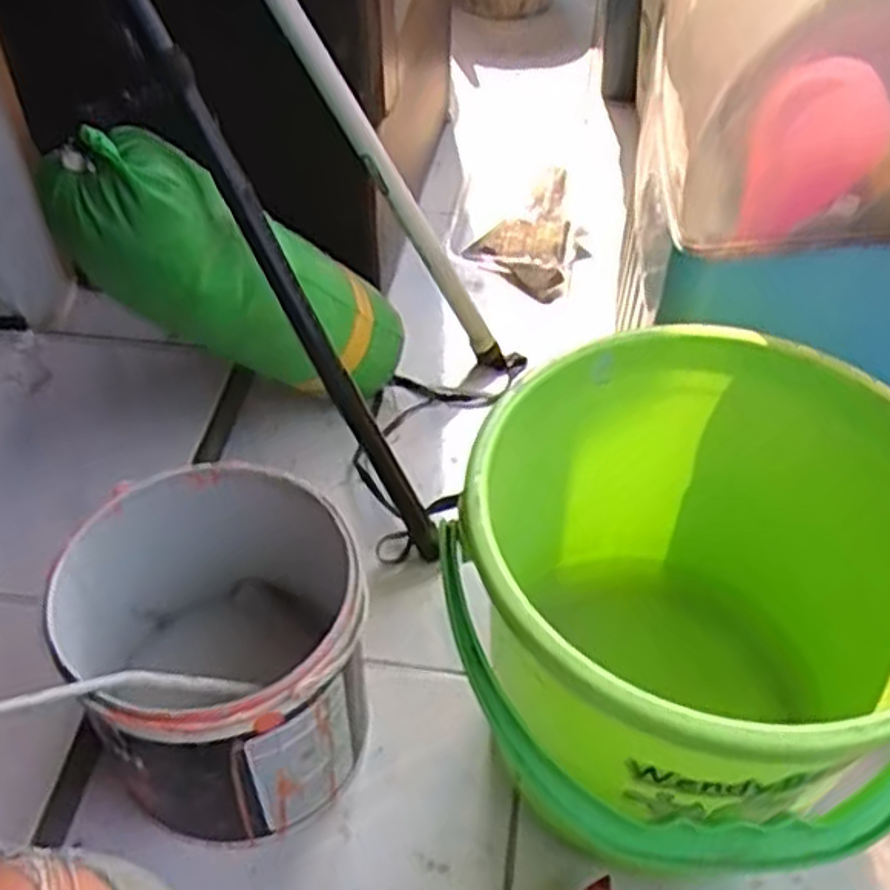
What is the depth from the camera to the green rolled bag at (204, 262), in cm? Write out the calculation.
Edges: (44, 155), (378, 392)
Actual size across the line of sight ≈ 32.5 cm
Size in the image = √((378 − 44)² + (392 − 155)²) = 410 px
Focal length ≈ 950 px
Depth = focal length × actual size ÷ size in the image = 950 × 32.5 ÷ 410 = 75.3 cm
